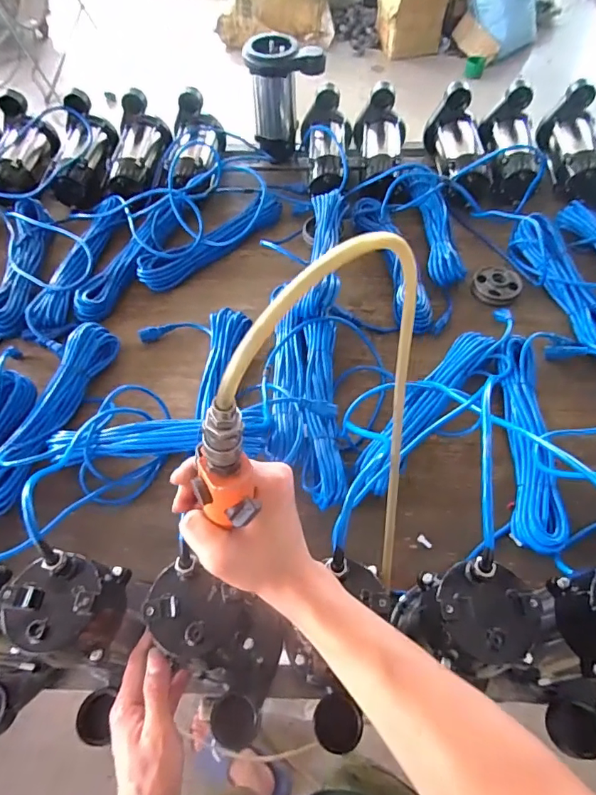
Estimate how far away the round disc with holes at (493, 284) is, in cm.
90.7
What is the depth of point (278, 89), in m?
1.022
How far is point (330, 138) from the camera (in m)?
0.998
